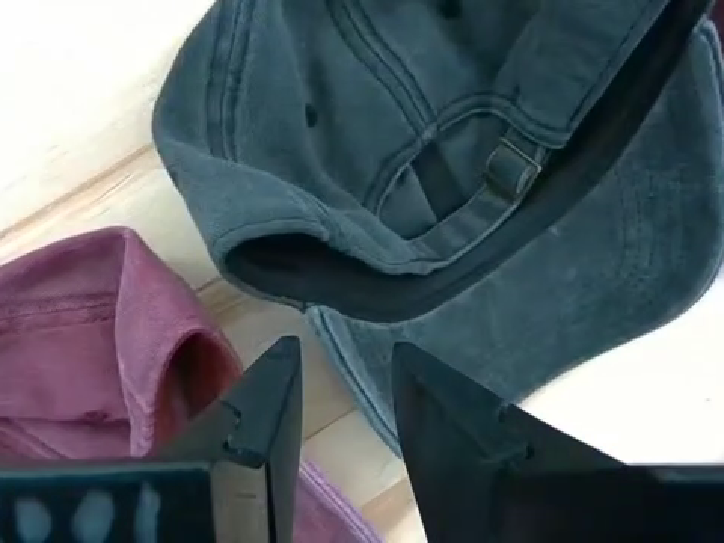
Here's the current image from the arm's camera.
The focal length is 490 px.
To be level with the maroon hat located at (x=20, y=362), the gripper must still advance 2.0 inches.
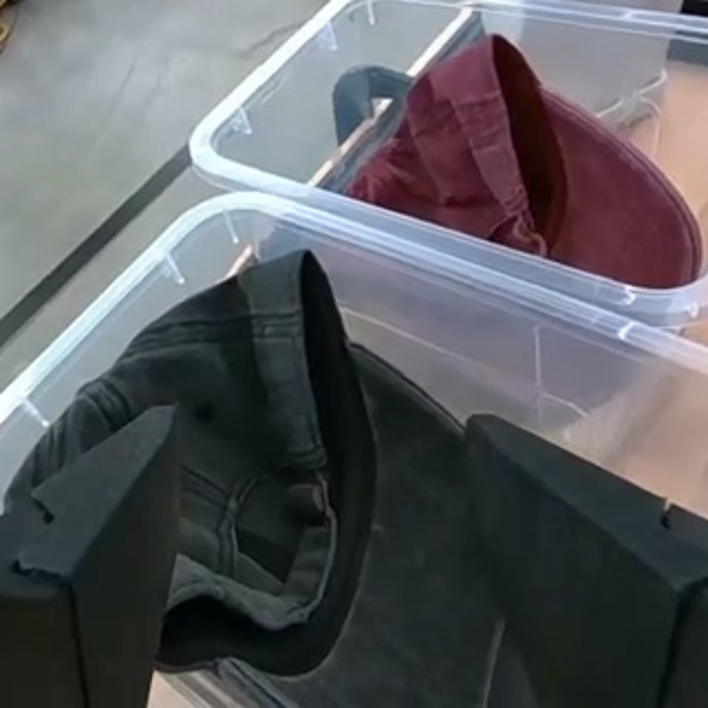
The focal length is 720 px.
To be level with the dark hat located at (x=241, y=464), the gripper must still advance 7.4 inches.
